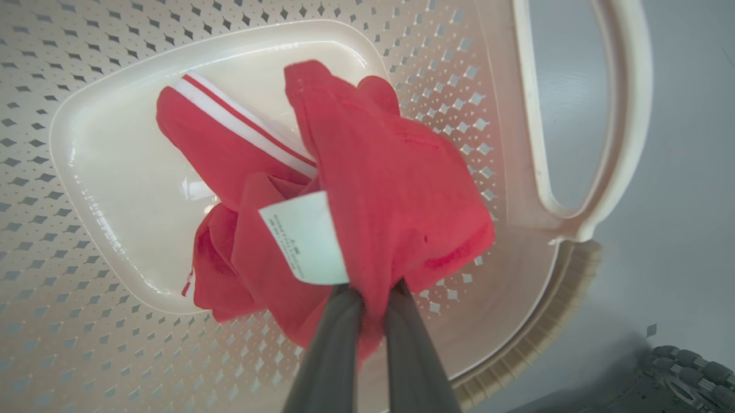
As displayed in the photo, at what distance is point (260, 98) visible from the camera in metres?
0.178

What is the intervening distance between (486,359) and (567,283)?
0.132 feet

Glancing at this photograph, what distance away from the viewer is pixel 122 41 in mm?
137

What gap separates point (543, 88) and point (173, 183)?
0.998 ft

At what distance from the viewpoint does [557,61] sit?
242mm

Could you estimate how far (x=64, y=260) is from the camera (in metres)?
0.155

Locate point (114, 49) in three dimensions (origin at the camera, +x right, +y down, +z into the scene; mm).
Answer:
(-134, -92, 138)

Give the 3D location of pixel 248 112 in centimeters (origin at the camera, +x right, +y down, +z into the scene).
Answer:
(-7.6, -6.9, 17.4)

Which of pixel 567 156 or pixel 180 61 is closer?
pixel 180 61

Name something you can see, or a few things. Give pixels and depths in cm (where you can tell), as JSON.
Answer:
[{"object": "small cream perforated plastic basket", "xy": [86, 320], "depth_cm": 15.6}, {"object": "white care label", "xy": [304, 235]}, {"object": "white side handle", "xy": [626, 114]}]

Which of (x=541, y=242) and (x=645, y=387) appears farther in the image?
(x=645, y=387)

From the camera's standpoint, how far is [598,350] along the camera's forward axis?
0.310 metres

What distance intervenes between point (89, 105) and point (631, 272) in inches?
19.87

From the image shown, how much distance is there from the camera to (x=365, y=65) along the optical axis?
19.2cm

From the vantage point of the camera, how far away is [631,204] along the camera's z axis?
0.304 meters

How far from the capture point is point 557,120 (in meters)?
0.256

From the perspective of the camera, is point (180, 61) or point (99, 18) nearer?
point (99, 18)
